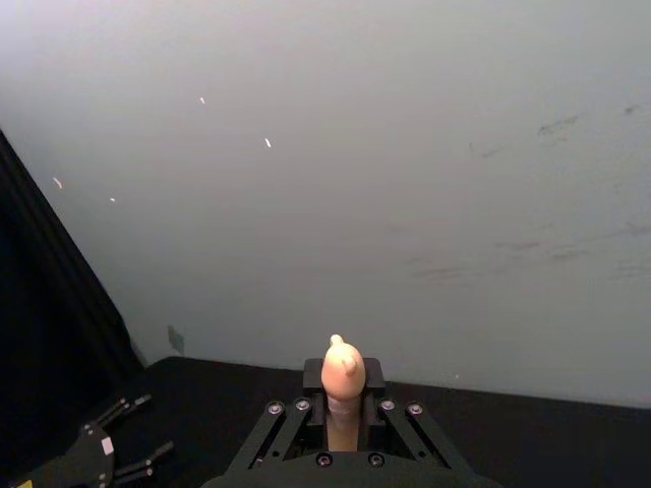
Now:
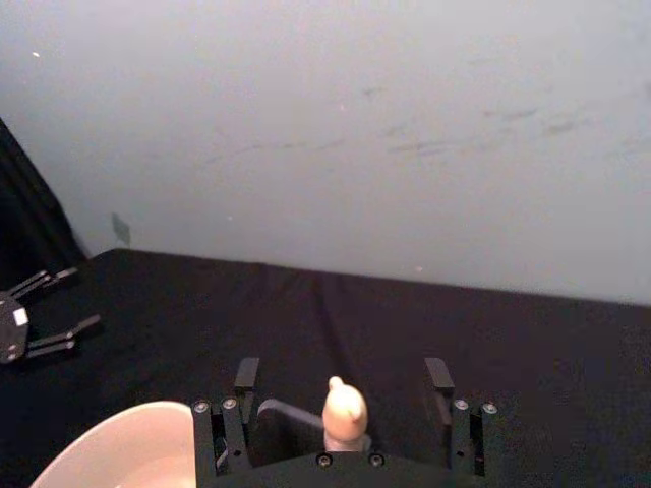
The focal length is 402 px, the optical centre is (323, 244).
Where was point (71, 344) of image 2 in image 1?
[150, 471]
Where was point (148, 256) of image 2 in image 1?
[200, 364]
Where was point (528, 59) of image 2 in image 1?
[524, 204]
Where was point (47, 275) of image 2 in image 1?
[126, 402]
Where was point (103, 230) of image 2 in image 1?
[159, 340]
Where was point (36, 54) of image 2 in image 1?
[112, 199]
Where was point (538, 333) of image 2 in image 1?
[576, 444]
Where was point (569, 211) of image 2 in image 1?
[585, 325]
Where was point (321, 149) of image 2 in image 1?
[356, 273]
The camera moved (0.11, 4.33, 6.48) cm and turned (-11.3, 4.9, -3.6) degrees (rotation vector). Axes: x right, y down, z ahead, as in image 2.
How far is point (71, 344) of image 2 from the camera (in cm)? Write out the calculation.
Same point in image 1: (150, 471)
Lens distortion: small
Without the rotation = (150, 471) rotated by (11.3, -4.9, 3.6) degrees = (113, 371)
Shift in x = 113 − 71 = 42 px
Pixels from centre = 113 − 323 = -210 px
Depth = (focal length × move right − pixels from centre × move ahead) / shift = (402 × 0.11 − (-210) × 6.48) / 42 = (44.22 − (-1360.8)) / 42 = 1405.02 / 42 = 33.5 cm
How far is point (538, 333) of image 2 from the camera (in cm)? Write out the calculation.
Same point in image 1: (576, 444)
Lens distortion: small
Without the rotation = (576, 444) rotated by (11.3, -4.9, 3.6) degrees = (505, 359)
Shift in x = 505 − 538 = -33 px
Pixels from centre = 505 − 323 = 182 px
Depth = (focal length × move right − pixels from centre × move ahead) / shift = (402 × 0.11 − 182 × 6.48) / (-33) = (44.22 − 1179.36) / (-33) = -1135.14 / (-33) = 34.4 cm
